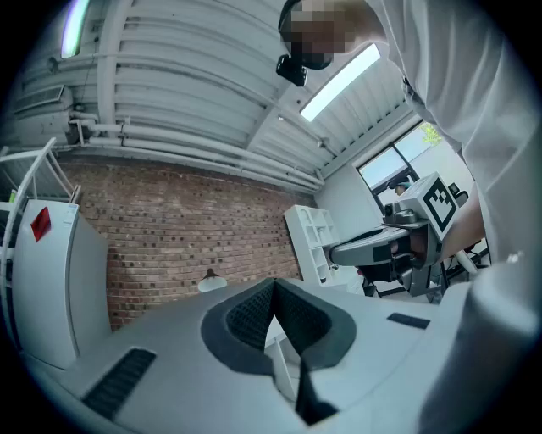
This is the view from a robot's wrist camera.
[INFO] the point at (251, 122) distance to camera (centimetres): 160.6
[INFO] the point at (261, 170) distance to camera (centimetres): 196.0
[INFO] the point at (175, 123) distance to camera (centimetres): 123.5
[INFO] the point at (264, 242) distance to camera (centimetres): 166.3
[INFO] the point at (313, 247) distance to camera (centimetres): 167.1
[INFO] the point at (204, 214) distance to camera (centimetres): 136.1
